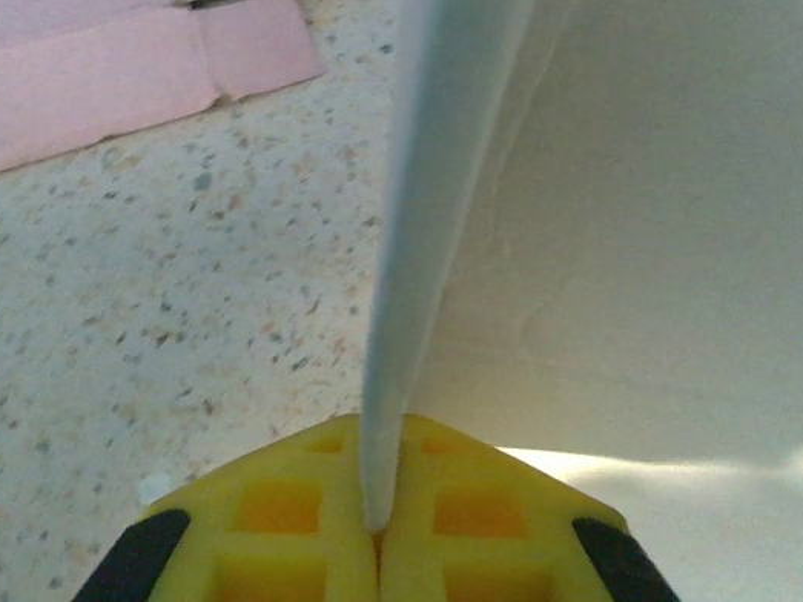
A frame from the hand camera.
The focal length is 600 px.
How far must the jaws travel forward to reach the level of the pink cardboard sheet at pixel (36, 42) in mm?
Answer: 83 mm.
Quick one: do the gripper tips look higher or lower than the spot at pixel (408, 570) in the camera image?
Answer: The gripper tips are higher in the camera image.
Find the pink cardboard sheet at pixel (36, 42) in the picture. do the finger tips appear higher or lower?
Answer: In the picture, the finger tips appear lower than the pink cardboard sheet at pixel (36, 42).
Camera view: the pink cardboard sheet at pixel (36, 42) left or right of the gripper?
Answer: Left, I think.
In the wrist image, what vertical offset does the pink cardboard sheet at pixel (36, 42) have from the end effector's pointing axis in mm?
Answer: Jog 48 mm up.
